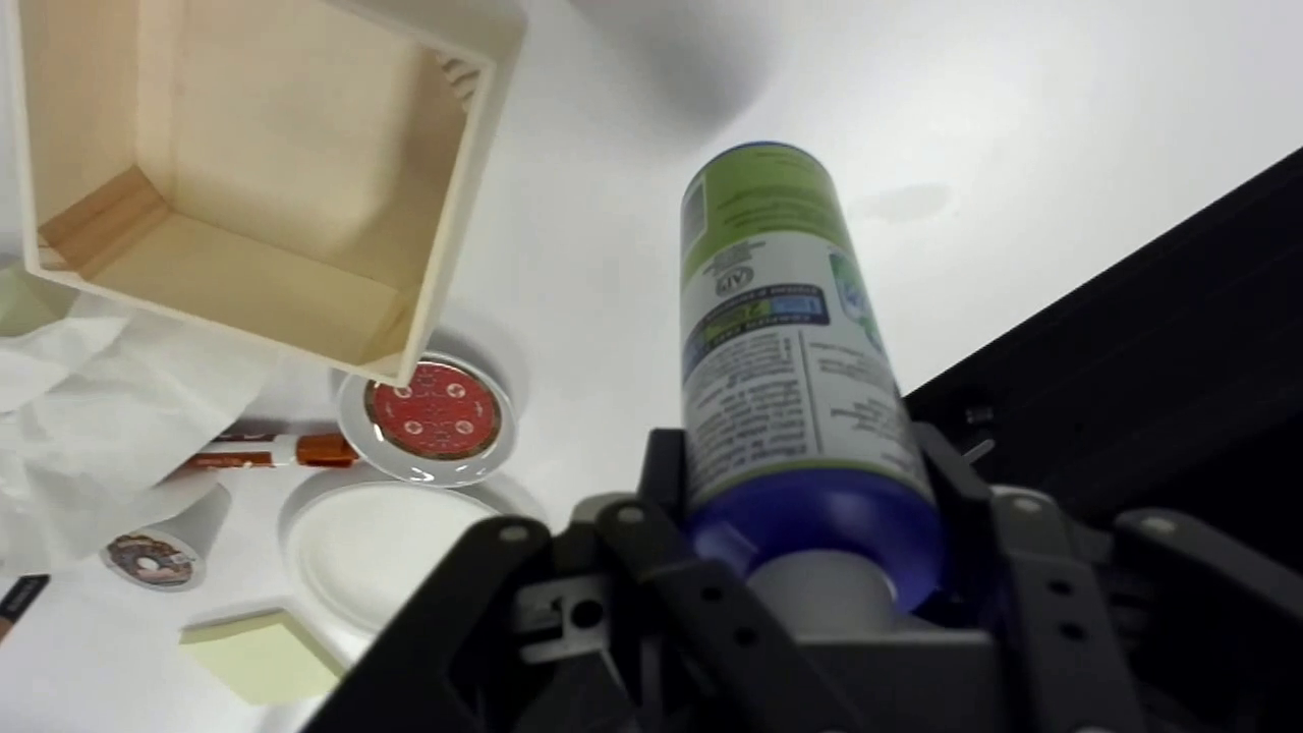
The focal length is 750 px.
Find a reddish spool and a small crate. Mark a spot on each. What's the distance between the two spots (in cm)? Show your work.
Reddish spool: pixel (436, 415), depth ≈ 36.2 cm
Small crate: pixel (256, 133), depth ≈ 28.3 cm
Gap in the image plane ≈ 12.0 cm
Depth gap = 36.2 − 28.3 = 7.9 cm
Distance = √(gap in the image plane² + depth gap²) = √(12.0² + 7.9²) = 14.4 cm
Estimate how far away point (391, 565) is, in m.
0.44
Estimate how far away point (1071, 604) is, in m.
0.09
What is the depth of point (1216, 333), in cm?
118.7
